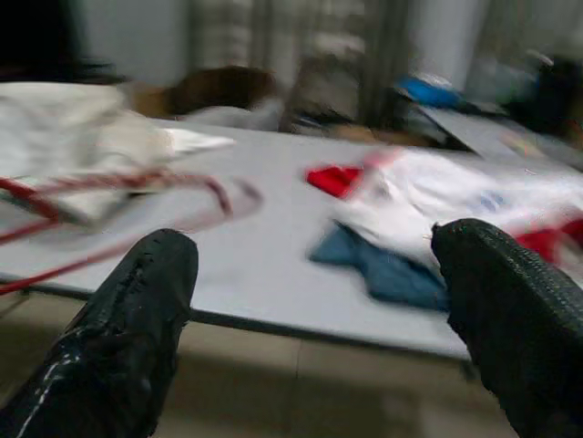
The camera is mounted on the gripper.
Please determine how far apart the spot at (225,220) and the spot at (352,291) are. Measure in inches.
7.7 inches.
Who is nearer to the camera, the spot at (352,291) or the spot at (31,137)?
The spot at (352,291).
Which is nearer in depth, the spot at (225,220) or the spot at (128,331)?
The spot at (128,331).
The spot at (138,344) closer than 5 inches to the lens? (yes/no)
Yes.
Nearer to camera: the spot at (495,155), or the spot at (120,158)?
The spot at (120,158).
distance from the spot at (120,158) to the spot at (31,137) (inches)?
4.5 inches.
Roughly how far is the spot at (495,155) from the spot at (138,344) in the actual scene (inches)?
41.0 inches.
